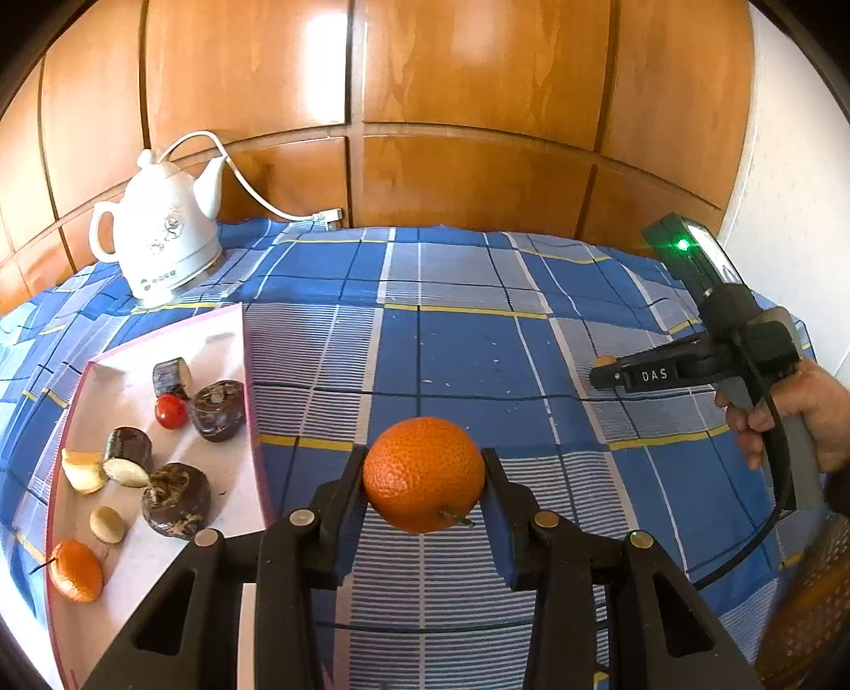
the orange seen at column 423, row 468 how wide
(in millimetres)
37 mm
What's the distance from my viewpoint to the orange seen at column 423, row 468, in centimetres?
8.9 cm
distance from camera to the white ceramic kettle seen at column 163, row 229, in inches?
10.3 in
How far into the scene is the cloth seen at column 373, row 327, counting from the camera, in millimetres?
288 mm
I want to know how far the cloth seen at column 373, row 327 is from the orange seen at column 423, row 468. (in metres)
0.214 m
